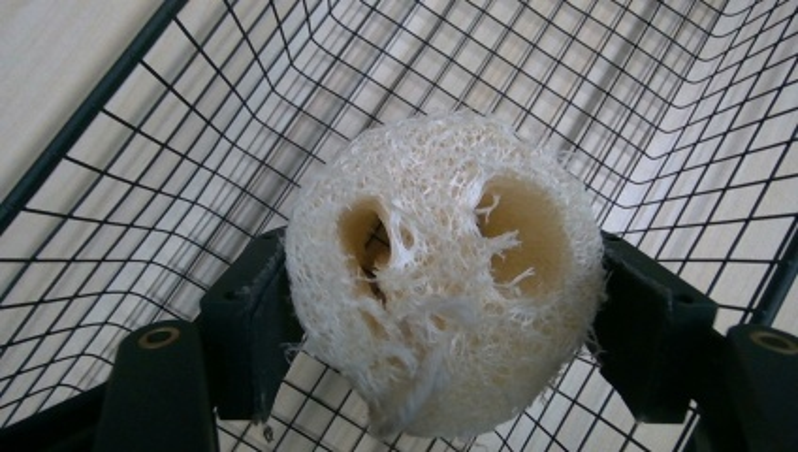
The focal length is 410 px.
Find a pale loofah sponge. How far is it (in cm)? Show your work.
Pixel: (445, 240)
Endpoints: (346, 149), (542, 387)
Apparent size = √((542 − 346)² + (387 − 149)²) = 308 px
Actual size ≈ 5.0 cm
Distance = focal length × actual size / apparent size = 410 × 5.0 / 308 = 6.7 cm
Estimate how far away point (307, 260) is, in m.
0.063
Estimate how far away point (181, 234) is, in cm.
15.6
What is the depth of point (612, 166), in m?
0.176
